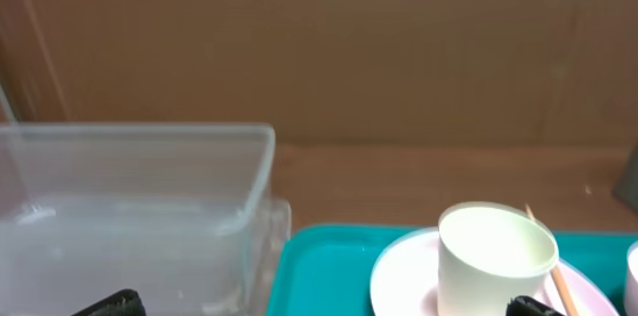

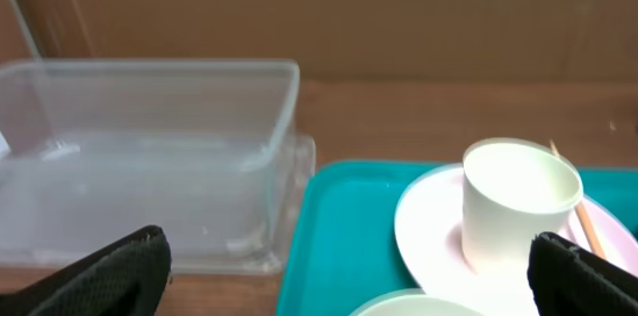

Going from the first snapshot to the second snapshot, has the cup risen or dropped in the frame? risen
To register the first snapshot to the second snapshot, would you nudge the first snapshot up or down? up
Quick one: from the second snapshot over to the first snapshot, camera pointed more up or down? up
